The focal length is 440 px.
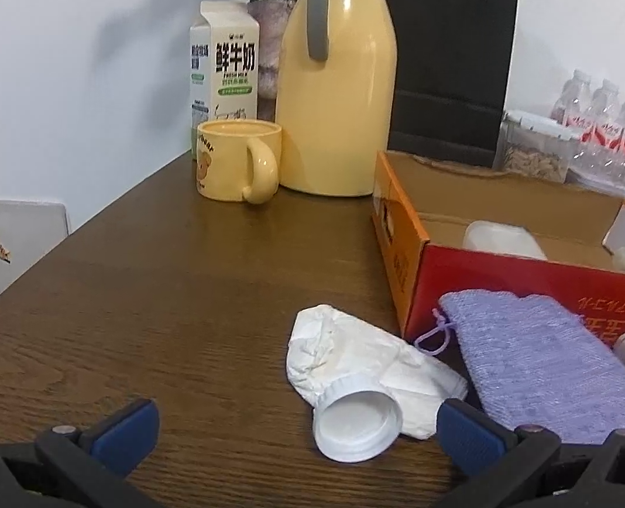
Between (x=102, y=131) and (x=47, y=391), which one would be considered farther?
(x=102, y=131)

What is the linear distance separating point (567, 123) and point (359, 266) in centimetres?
51.2

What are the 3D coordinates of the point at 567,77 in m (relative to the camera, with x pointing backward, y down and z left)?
(-0.614, -0.313, -0.437)

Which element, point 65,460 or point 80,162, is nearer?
point 65,460

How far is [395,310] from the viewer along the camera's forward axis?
0.306 meters

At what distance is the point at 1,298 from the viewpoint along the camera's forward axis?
27.6 cm

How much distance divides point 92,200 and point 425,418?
0.846 metres

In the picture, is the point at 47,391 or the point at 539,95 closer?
the point at 47,391

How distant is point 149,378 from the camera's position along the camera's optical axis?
0.738 feet

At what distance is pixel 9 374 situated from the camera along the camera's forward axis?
21.0cm

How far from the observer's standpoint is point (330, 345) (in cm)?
24.6

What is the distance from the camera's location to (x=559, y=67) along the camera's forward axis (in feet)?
2.003

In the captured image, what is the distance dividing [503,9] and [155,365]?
1.962 ft

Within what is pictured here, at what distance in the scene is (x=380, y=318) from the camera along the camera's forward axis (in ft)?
0.972

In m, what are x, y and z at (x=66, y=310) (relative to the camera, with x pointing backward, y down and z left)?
(-0.272, 0.037, 0.174)

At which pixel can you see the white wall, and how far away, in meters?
[8, 50], 0.703 meters

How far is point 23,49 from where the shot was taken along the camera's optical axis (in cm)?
70.0

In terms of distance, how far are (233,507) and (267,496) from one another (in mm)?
16
